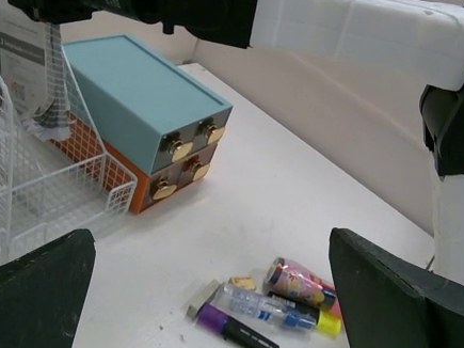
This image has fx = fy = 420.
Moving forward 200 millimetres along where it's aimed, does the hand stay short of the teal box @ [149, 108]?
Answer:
Yes
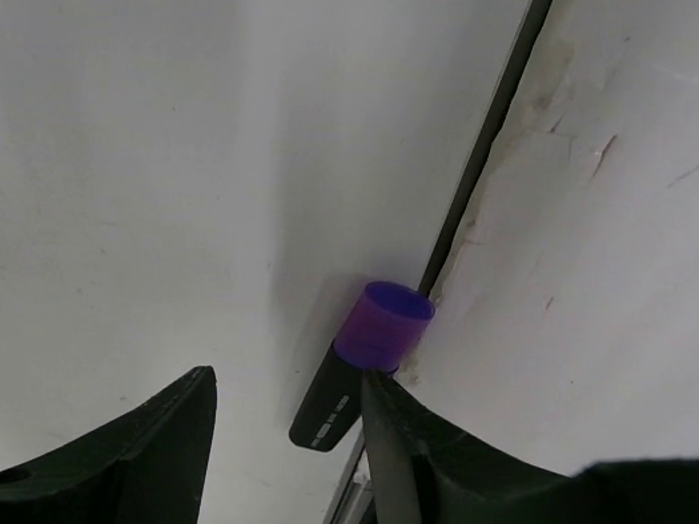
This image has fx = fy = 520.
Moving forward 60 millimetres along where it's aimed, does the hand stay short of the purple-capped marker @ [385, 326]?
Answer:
No
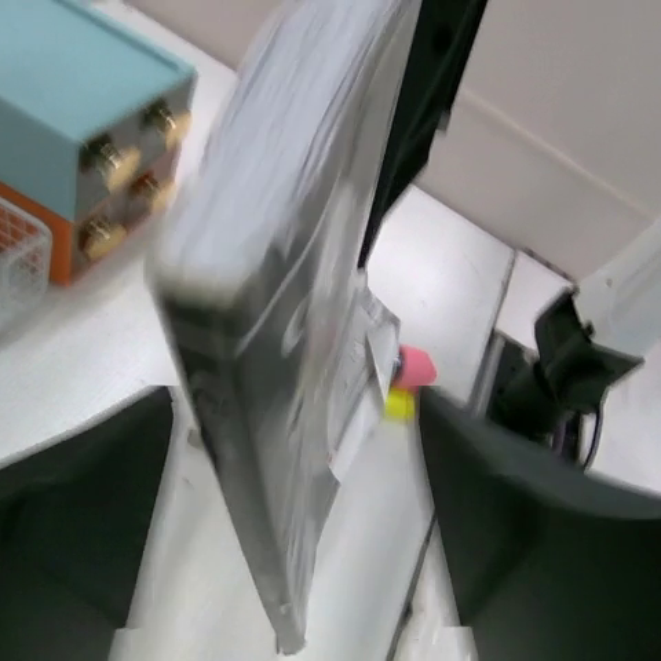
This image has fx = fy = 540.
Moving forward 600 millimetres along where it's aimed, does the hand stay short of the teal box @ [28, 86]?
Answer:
No
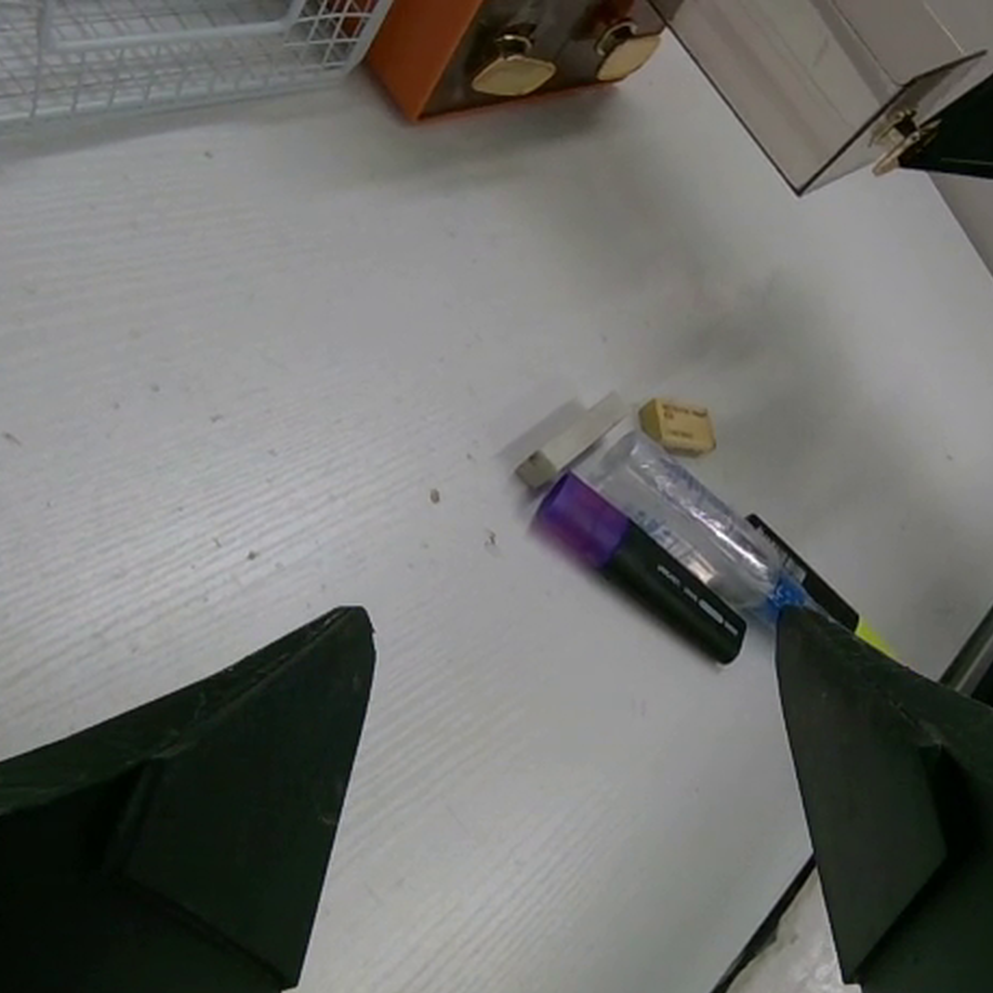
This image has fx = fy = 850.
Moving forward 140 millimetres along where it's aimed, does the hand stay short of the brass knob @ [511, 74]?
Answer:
Yes
